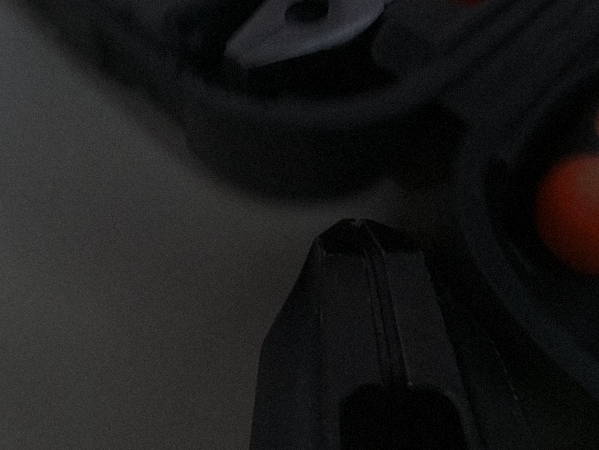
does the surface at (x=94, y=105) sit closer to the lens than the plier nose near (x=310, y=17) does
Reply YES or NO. NO
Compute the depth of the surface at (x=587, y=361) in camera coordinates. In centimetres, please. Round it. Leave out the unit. 6
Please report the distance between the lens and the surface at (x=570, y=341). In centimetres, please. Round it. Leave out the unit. 6
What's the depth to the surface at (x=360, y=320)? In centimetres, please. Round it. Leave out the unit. 6
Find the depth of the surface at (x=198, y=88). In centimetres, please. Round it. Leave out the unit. 8
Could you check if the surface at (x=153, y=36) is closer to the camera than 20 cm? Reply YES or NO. YES
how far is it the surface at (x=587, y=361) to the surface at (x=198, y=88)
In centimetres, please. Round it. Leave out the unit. 6
